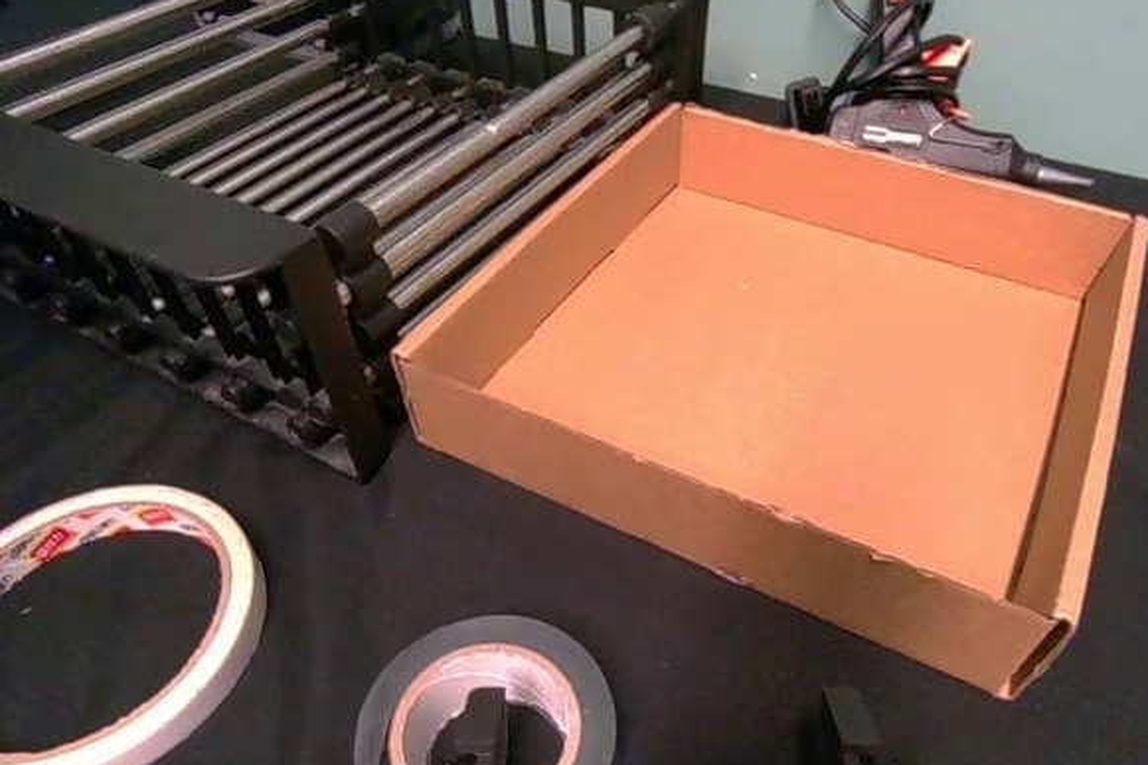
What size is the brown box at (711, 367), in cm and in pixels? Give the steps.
Physical size: about 20.2 cm
Endpoints: (448, 302), (1106, 466)
Size in pixels = sqrt((1106 - 448)^2 + (466 - 302)^2) = 678 px
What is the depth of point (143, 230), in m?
0.20
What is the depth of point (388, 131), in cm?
39.2
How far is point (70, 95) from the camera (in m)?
0.32
